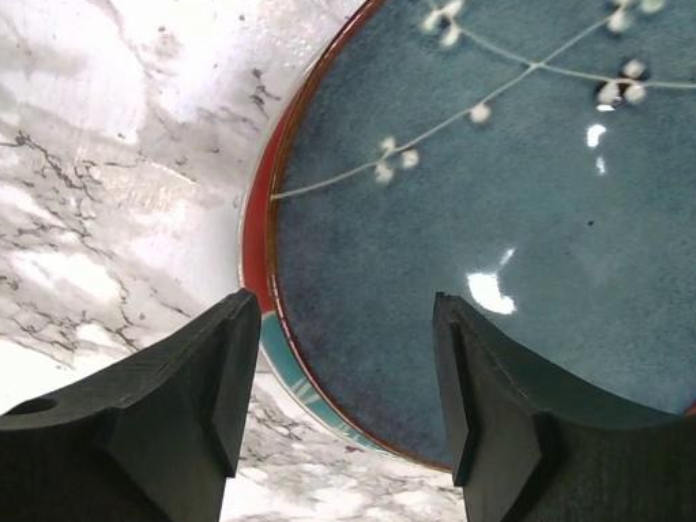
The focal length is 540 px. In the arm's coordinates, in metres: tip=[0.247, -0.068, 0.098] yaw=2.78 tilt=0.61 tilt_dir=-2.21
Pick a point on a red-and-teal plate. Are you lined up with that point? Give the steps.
Red-and-teal plate: pixel (258, 277)
Spot straight below the gripper: (328, 262)
Error right in the image: about -0.025 m
Error up in the image: about -0.006 m
Image right, in the arm's axes = (cos(yaw), sin(yaw)) = (cos(2.78), sin(2.78)) = (-0.935, 0.354)
Image up, in the arm's axes = (-sin(yaw), cos(yaw)) = (-0.354, -0.935)
Move = error right * image right + error up * image up = -0.025 * (-0.935, 0.354) + (-0.006) * (-0.354, -0.935) = (0.025, -0.003) m
Goal = tip + move = (0.247, -0.068) + (0.025, -0.003) = (0.272, -0.071) m
Distance to move = sqrt(0.025^2 + (-0.003)^2) = 0.025 m
Lined up (within 0.02 m)? 0.025 >= 0.02, so no
